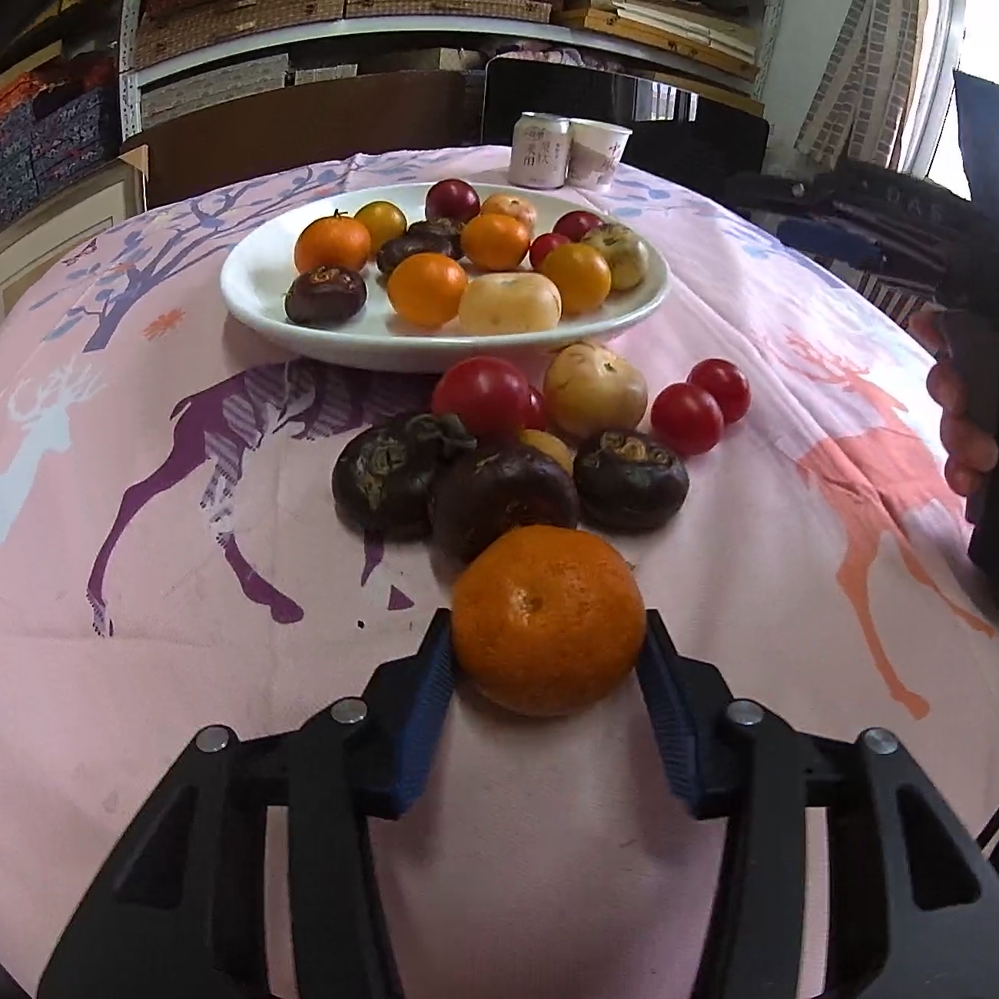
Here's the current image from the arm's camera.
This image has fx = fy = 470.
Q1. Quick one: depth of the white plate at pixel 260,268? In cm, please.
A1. I'd estimate 21.3 centimetres.

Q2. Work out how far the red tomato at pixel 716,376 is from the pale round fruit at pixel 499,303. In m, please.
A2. Straight line: 0.098 metres.

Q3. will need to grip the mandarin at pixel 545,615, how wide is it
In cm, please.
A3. Just about 4.5 centimetres.

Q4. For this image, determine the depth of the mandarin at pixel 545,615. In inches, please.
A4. Depth: 3.9 inches.

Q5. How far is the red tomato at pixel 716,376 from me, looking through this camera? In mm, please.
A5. Its depth is about 193 millimetres.

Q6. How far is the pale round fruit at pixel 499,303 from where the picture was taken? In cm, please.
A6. Looks like 17.8 centimetres.

